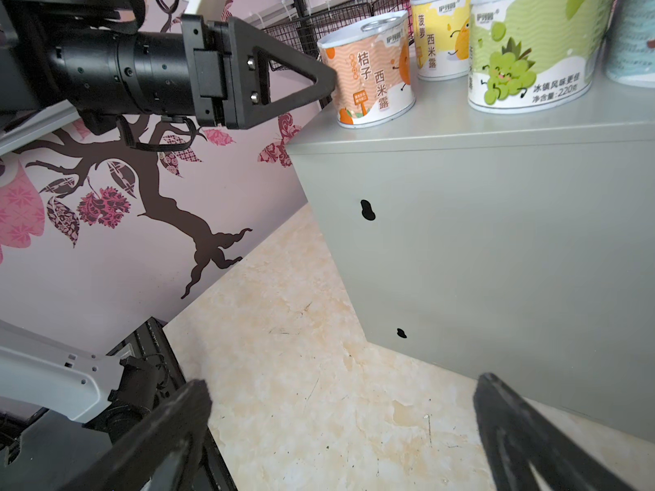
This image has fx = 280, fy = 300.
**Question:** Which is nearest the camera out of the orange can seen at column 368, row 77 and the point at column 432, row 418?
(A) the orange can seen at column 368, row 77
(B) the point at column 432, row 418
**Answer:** A

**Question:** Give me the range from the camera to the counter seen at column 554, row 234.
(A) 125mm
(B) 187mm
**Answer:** B

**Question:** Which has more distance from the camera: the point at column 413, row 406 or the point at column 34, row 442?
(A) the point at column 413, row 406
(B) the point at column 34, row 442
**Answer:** B

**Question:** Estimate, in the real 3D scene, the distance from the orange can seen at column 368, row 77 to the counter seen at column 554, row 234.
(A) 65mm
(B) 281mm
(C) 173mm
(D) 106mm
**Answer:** C

